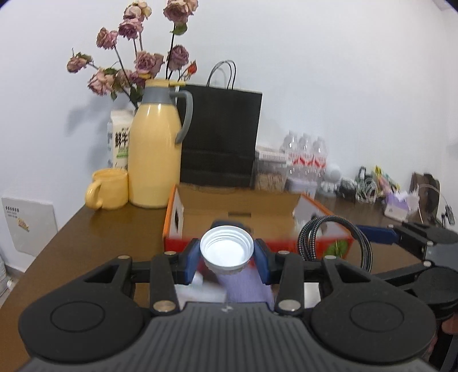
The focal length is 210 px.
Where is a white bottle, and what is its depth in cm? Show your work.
Location: (227, 252)
Edges: (225, 225), (229, 274)
Size in pixels = √((229 - 225)² + (274 - 225)²) = 49 px
Actual size ≈ 3.4 cm
Depth = focal length · actual size / size in pixels = 210 · 3.4 / 49 = 14.6 cm
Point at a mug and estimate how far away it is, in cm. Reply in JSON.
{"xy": [107, 189], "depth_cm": 45.3}
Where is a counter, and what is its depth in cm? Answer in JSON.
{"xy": [94, 229], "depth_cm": 37.9}
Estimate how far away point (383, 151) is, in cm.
84.9
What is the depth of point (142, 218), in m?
0.456
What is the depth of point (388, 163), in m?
0.876
